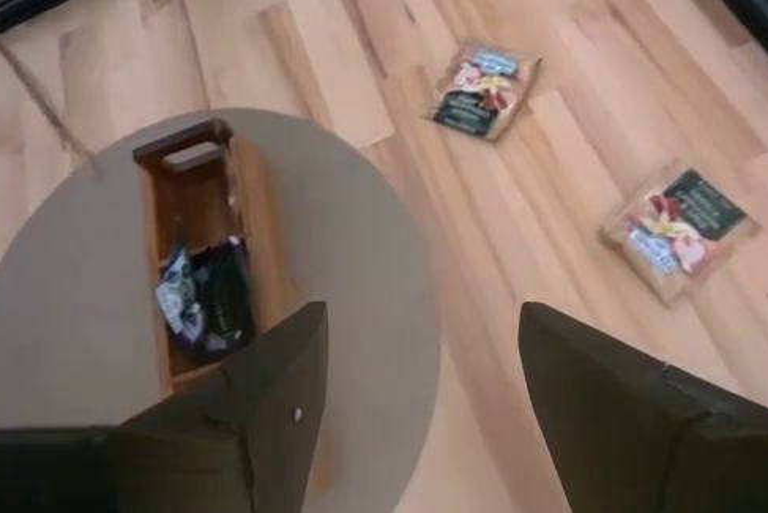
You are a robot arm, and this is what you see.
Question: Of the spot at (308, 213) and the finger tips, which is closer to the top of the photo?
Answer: the spot at (308, 213)

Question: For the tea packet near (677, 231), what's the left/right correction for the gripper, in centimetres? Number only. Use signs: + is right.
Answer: 17.2

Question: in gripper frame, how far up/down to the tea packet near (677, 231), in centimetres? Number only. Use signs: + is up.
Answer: -5.1

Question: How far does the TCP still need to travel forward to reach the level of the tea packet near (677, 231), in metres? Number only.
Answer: 0.200

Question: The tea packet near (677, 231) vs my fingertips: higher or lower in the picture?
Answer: higher

